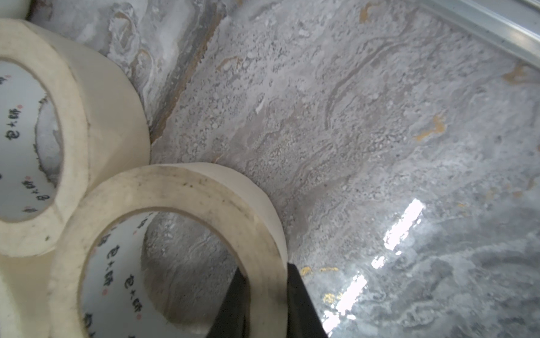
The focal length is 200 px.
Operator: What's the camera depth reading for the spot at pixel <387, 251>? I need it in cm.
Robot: 11
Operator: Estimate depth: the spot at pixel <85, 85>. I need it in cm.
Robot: 9
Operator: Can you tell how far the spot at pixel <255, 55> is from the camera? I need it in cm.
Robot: 11
